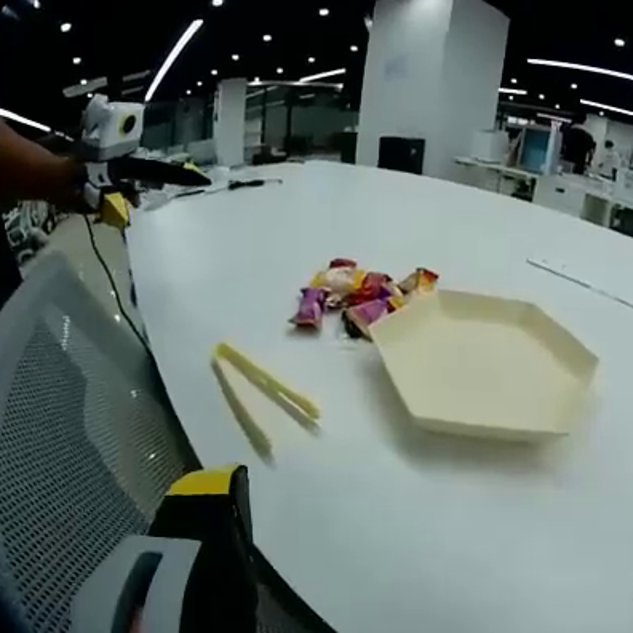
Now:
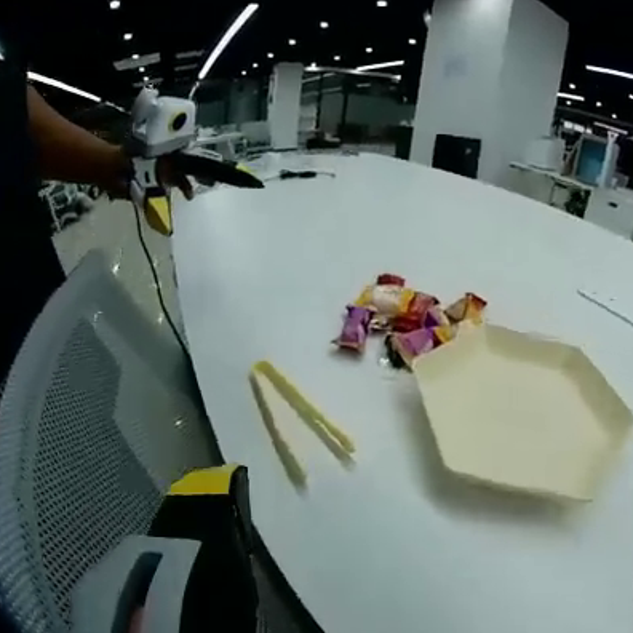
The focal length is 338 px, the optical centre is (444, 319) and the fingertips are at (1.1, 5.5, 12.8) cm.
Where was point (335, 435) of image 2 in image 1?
[298, 403]
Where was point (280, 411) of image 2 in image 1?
[241, 387]
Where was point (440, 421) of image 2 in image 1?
[401, 377]
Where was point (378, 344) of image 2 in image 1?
[335, 321]
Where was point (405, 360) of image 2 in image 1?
[362, 329]
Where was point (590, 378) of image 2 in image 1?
[548, 329]
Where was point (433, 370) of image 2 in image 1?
[391, 334]
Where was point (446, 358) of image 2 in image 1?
[402, 323]
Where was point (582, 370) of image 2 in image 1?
[539, 323]
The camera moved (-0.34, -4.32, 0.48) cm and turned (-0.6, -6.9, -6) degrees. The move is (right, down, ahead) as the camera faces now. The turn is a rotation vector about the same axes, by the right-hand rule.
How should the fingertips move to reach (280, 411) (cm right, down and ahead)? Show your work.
In image 1: (241, 387)
Lens distortion: too large to triangulate
Depth ≈ 27.1 cm
Right of the camera ≈ -14.8 cm
Down from the camera ≈ 8.3 cm
Offset = (right, down, depth) - fingertips = (-14.8, 8.3, 27.1) - (1.1, 5.5, 12.8) = (-15.9, 2.8, 14.3) cm
Would closing now pinch that exact spot? no
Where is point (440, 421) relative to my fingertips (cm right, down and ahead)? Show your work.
In image 1: (401, 377)
Lens distortion: small
Corrected for the turn = (401, 377) rotated by (0.6, 6.9, 6) degrees = (436, 370)
Disparity in y = 370 - 421 = -51 px
Pixels from centre = 370 - 319 = 51 px
Depth = (focal length * move down - pixels from centre * move ahead) / disparity = (338 * (-4.32) - 51 * 0.48) / (-51) = (-1460.16 - 24.48) / (-51) = -1484.64 / (-51) = 29.1 cm
Right of the camera ≈ -0.4 cm
Down from the camera ≈ 9.0 cm
Offset = (right, down, depth) - fingertips = (-0.4, 9.0, 29.1) - (1.1, 5.5, 12.8) = (-1.5, 3.5, 16.3) cm
Would closing now pinch that exact spot? no
